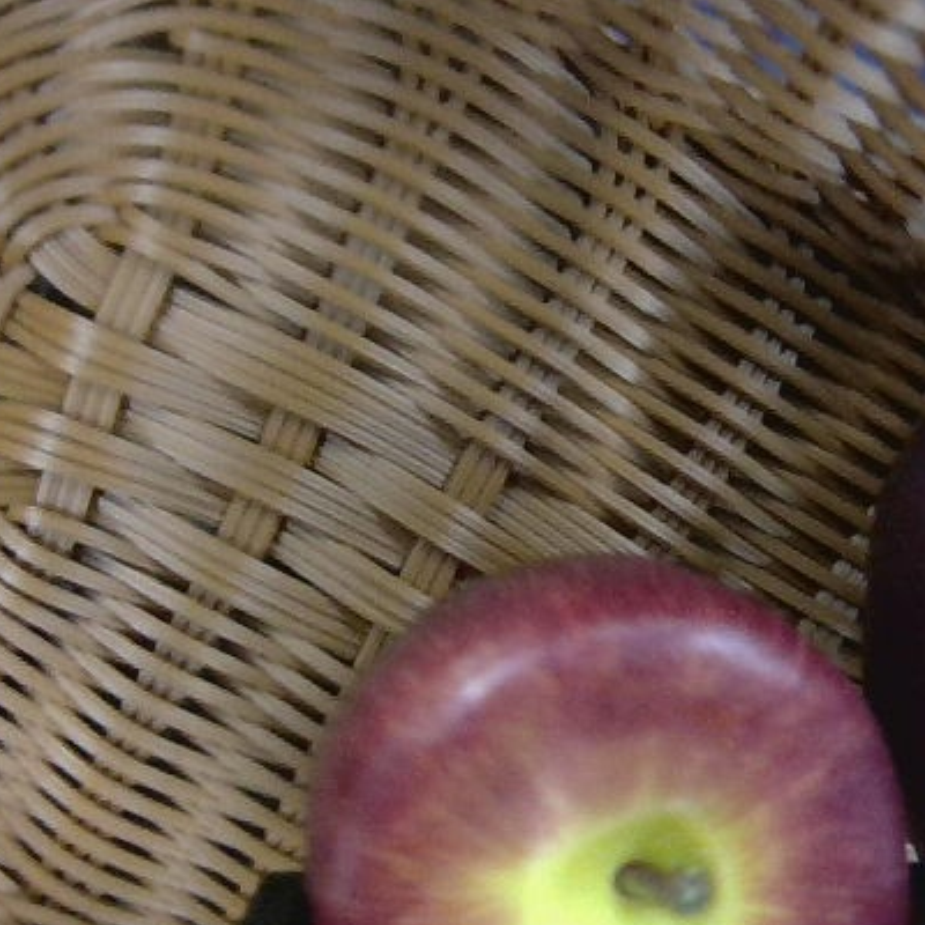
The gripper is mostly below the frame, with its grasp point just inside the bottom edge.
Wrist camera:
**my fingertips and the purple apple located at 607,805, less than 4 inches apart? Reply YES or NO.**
YES

